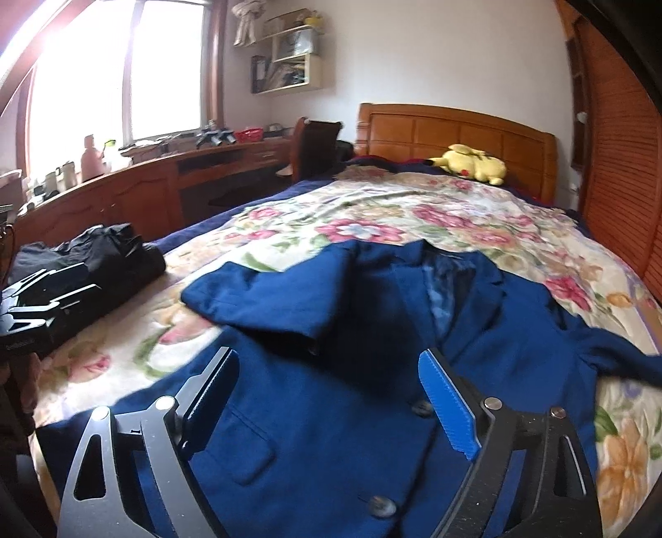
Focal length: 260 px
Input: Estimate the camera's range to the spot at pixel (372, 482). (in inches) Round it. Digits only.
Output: 6
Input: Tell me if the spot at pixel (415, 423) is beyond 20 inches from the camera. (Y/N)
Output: N
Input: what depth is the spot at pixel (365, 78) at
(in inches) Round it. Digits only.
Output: 59
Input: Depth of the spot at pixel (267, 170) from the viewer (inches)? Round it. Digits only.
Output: 65
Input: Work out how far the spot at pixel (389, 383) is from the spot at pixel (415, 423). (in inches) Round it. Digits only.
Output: 2
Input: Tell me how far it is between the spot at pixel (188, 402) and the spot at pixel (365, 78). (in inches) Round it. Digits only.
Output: 82
